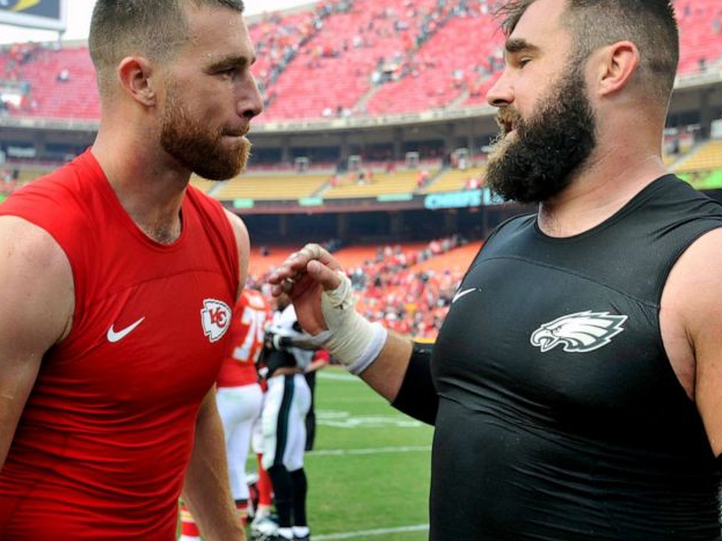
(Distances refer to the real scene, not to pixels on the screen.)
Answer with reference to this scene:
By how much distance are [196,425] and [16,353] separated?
0.93 meters

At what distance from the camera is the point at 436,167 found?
145 ft

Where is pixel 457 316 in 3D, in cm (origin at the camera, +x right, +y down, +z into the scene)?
(24, 12, 243)

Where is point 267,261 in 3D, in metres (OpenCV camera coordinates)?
(-4.42, -0.44, 45.47)

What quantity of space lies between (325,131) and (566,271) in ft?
151

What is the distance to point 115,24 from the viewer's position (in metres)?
2.68

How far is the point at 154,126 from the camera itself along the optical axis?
8.71 feet

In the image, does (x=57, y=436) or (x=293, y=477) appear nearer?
(x=57, y=436)

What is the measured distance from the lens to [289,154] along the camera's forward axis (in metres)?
50.6

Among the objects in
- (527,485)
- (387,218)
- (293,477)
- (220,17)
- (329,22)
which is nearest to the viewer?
(527,485)

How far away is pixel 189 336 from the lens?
2637 mm

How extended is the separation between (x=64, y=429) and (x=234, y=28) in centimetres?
117

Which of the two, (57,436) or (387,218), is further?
(387,218)

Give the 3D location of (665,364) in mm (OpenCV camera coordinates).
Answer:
(620, 191, 1960)

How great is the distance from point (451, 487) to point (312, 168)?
47271mm

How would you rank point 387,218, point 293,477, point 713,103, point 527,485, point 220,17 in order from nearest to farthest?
1. point 527,485
2. point 220,17
3. point 293,477
4. point 713,103
5. point 387,218

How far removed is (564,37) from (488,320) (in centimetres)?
72

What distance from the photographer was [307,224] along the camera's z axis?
1884 inches

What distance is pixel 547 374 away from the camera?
6.88 ft

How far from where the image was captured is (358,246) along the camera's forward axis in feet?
149

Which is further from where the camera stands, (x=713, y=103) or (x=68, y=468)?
(x=713, y=103)

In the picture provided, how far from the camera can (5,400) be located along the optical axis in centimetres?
221

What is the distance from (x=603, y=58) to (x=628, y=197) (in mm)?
342
